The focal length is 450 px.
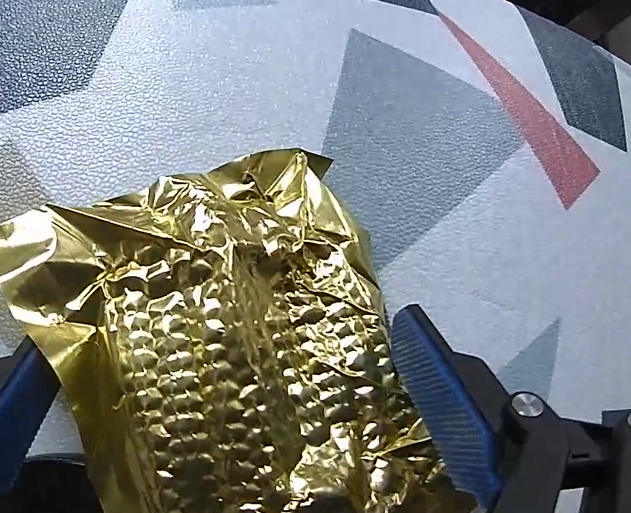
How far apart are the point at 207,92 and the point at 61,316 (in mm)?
108

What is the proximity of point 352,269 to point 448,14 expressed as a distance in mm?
193

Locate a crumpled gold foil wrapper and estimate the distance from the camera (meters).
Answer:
(234, 371), 0.099 meters

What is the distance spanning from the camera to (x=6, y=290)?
94 millimetres

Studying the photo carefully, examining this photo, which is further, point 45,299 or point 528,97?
point 528,97

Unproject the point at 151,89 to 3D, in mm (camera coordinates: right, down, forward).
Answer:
(-64, -66, 160)

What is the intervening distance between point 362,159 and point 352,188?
0.015 metres

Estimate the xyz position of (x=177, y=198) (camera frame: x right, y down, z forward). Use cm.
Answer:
(-3.8, -1.6, 12.0)

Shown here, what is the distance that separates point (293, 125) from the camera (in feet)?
0.562

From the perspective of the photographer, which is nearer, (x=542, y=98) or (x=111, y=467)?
(x=111, y=467)

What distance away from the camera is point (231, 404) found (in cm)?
9.5

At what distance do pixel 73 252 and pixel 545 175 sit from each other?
0.207m

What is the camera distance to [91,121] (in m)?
0.148

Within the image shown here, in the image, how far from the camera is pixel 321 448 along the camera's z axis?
3.92 inches

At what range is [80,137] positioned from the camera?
14.4cm

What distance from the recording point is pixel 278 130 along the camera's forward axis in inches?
6.63

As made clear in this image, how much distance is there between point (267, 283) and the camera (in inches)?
4.60

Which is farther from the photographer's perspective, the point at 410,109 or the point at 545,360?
the point at 410,109
